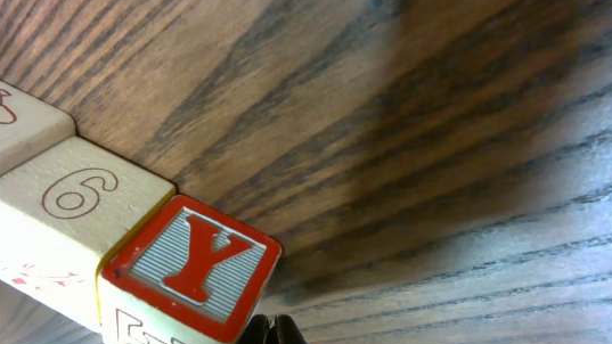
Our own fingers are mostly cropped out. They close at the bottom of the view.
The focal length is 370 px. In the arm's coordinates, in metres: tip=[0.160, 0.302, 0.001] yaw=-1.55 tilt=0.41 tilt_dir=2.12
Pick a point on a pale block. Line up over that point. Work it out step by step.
Pale block: at (60, 211)
Going straight down, the gripper lands at: (282, 301)
Error right in the picture ≈ -0.042 m
Error up in the picture ≈ 0.036 m
Picture right, in the arm's axes = (cos(yaw), sin(yaw)) = (cos(-1.55), sin(-1.55)) = (0.021, -1.000)
Picture up, in the arm's axes = (-sin(yaw), cos(yaw)) = (1.000, 0.021)
Move = error right × picture right + error up × picture up = -0.042 × (0.021, -1.000) + 0.036 × (1.000, 0.021) = (0.035, 0.043) m
New position = tip + move = (0.160, 0.302) + (0.035, 0.043) = (0.195, 0.345) m
Length of the move = √(0.035² + 0.043²) = 0.055 m
Lined up before the move (within 0.02 m)? 0.055 ≥ 0.02, so no
